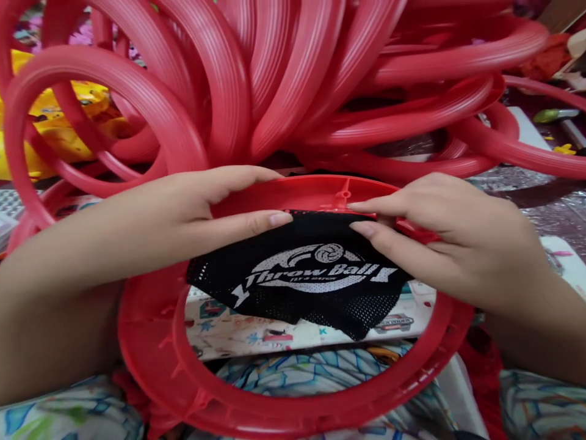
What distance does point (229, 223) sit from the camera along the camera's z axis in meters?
0.115

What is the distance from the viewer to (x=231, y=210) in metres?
0.146

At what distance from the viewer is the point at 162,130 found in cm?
19.8

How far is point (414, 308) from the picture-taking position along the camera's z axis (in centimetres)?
20.9

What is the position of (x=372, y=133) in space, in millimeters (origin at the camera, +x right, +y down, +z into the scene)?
(85, -122, 205)

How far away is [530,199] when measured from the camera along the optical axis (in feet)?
0.824

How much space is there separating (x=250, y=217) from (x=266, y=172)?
45 millimetres

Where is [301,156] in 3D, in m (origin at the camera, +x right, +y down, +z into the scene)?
(0.014, -0.131, 0.307)

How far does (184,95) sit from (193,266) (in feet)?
0.675

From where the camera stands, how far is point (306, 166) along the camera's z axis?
1.013ft

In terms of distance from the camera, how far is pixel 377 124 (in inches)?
7.93

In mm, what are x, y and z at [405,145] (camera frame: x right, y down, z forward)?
(184, -162, 310)

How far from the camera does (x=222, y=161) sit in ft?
0.720

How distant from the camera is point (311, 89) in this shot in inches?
6.48
